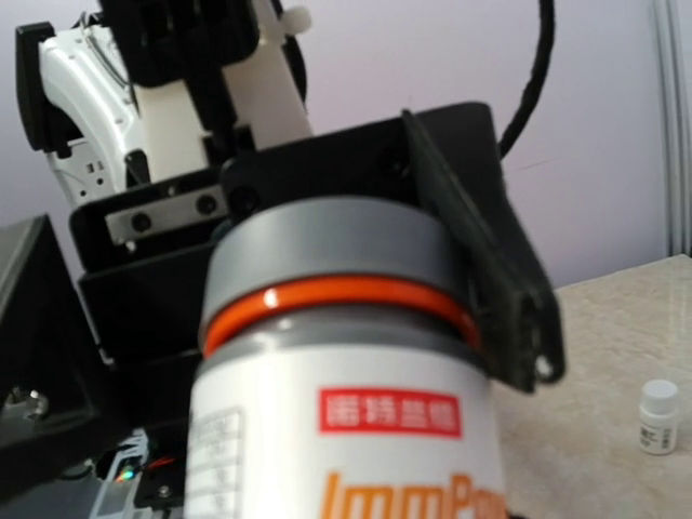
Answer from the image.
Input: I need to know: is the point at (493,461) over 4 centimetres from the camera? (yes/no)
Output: yes
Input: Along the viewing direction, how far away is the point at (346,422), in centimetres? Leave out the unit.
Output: 6.6
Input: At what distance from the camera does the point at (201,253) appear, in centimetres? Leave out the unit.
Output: 14.8
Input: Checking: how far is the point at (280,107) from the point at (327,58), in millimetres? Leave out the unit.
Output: 577
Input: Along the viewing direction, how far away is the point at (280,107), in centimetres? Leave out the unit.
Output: 16.2
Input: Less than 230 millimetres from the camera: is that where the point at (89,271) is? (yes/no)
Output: yes
